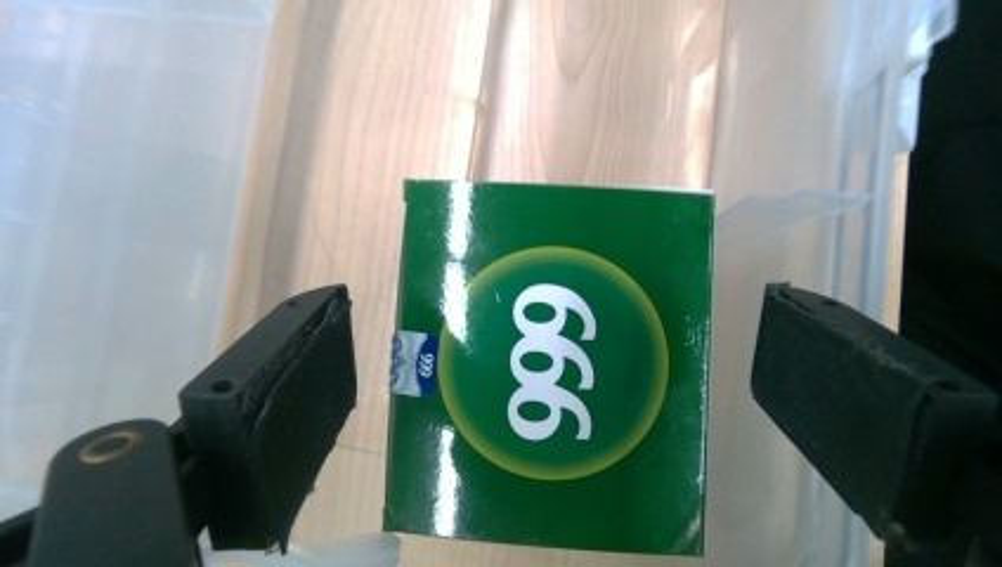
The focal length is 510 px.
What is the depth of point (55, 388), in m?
0.22
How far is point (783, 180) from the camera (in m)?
0.20
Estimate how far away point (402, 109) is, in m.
0.22
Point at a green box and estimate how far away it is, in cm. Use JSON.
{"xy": [551, 390], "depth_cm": 12.3}
